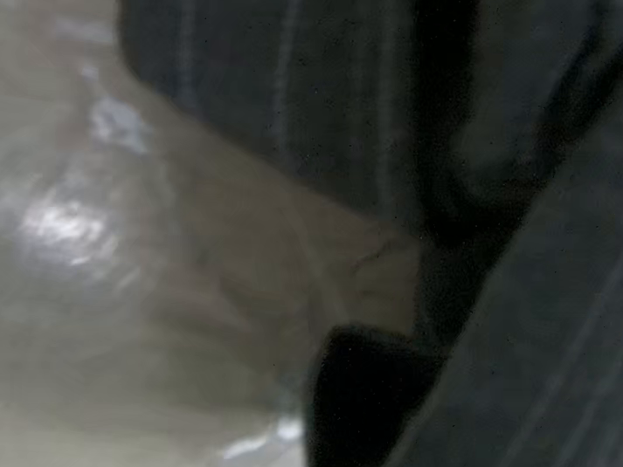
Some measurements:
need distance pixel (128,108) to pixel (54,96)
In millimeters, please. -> About 9 millimeters.
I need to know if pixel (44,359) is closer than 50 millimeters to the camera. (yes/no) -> No.
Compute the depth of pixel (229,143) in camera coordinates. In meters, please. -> It's about 0.090 meters away.
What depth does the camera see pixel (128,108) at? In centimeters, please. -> Approximately 8.8 centimeters.
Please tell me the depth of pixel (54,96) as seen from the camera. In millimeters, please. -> It's 86 millimeters away.
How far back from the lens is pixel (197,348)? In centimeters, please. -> It's 10.4 centimeters away.
